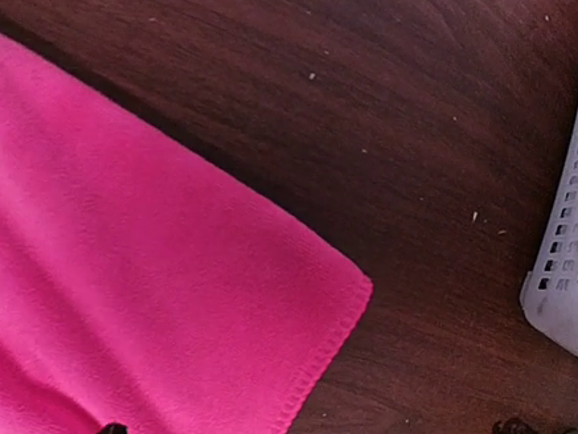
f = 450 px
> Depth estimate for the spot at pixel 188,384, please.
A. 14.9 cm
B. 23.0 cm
A
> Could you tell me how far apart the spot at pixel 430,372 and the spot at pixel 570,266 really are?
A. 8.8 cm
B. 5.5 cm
A
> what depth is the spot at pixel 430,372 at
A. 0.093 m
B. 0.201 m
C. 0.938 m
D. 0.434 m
B
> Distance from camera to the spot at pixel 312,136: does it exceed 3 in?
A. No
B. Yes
B
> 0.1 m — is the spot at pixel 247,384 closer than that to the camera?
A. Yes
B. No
B
